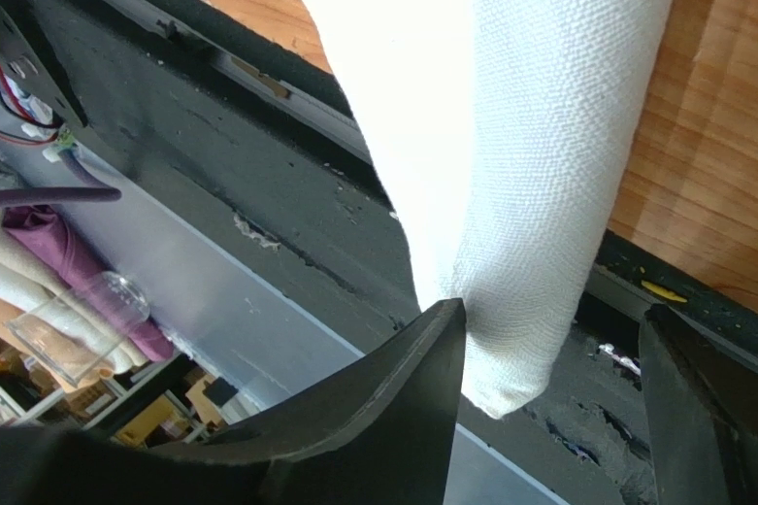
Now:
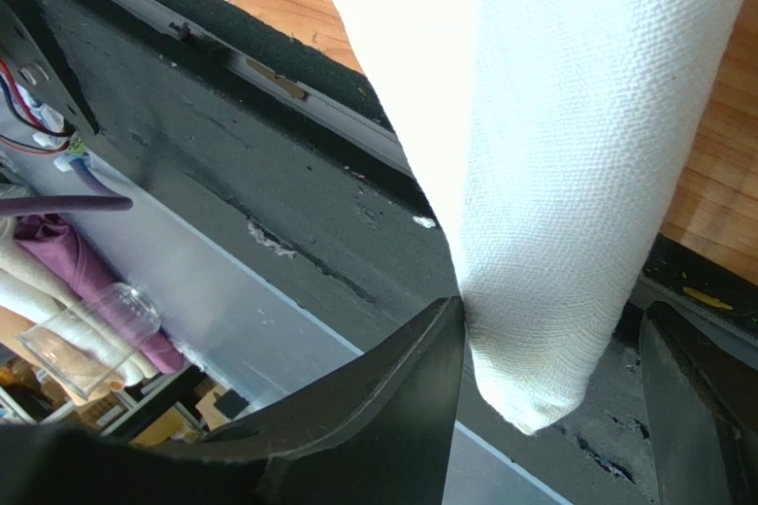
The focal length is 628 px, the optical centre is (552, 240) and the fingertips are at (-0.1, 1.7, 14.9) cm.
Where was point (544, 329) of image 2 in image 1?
[507, 320]
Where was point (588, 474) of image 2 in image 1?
[558, 457]
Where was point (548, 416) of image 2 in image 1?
[514, 401]
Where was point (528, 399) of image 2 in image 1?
[494, 385]
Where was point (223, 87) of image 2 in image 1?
[209, 86]
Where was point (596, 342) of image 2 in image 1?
[554, 332]
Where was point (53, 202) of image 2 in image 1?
[42, 193]
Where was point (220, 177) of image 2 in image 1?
[207, 171]
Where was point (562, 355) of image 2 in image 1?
[524, 344]
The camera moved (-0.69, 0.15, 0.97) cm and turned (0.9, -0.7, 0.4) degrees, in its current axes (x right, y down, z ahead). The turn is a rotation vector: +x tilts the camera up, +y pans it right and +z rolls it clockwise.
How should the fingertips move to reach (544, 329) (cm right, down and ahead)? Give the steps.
In image 1: (507, 320)
Lens distortion: small
Without the rotation = (507, 320) rotated by (-0.9, 0.7, -0.4) degrees = (515, 330)
Shift in x = 515 − 544 = -29 px
Pixels from centre = 515 − 552 = -37 px
Depth = (focal length × move right − pixels from centre × move ahead) / shift = (628 × (-0.69) − (-37) × 0.97) / (-29) = (-433.32 − (-35.89)) / (-29) = -397.43 / (-29) = 13.7 cm
Right of the camera = (x − centre x) × depth / focal length = (544 − 552) × 13.7 / 628 = -0.2 cm
Down from the camera = (y − centre y) × depth / focal length = (329 − 240) × 13.7 / 628 = 1.9 cm
Offset = (right, down, depth) − fingertips = (-0.2, 1.9, 13.7) − (-0.1, 1.7, 14.9) = (-0.1, 0.2, -1.2) cm
Between the fingers? yes
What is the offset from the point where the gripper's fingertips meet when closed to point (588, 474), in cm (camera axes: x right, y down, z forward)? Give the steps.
In image 1: (558, 457)
Lens distortion: small
Without the rotation = (558, 457) rotated by (-0.9, 0.7, -0.4) degrees = (567, 468)
Shift in x = 567 − 588 = -21 px
Pixels from centre = 567 − 552 = 15 px
Depth = (focal length × move right − pixels from centre × move ahead) / shift = (628 × (-0.69) − 15 × 0.97) / (-21) = (-433.32 − 14.55) / (-21) = -447.87 / (-21) = 21.3 cm
Right of the camera = (x − centre x) × depth / focal length = (588 − 552) × 21.3 / 628 = 1.2 cm
Down from the camera = (y − centre y) × depth / focal length = (474 − 240) × 21.3 / 628 = 7.9 cm
Offset = (right, down, depth) − fingertips = (1.2, 7.9, 21.3) − (-0.1, 1.7, 14.9) = (1.3, 6.2, 6.4) cm
Between the fingers? no
